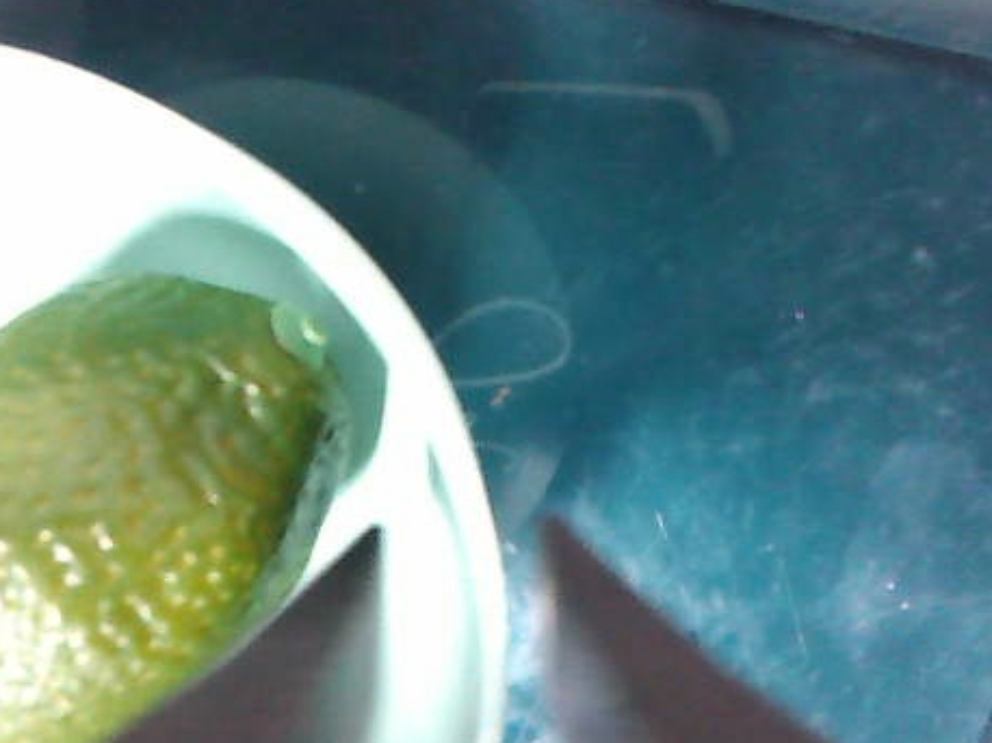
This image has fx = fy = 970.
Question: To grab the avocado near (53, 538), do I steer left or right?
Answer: left

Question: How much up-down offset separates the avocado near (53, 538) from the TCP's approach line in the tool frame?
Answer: 1.5 cm up

